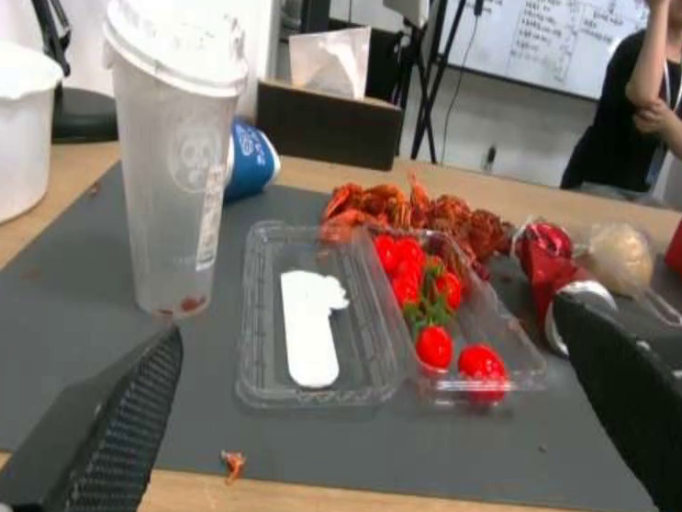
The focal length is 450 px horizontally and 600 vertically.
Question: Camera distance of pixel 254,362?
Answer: 0.292 metres

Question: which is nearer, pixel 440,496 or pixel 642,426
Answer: pixel 642,426

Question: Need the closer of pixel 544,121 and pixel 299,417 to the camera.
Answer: pixel 299,417

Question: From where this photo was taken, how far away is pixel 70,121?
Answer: 0.564 metres

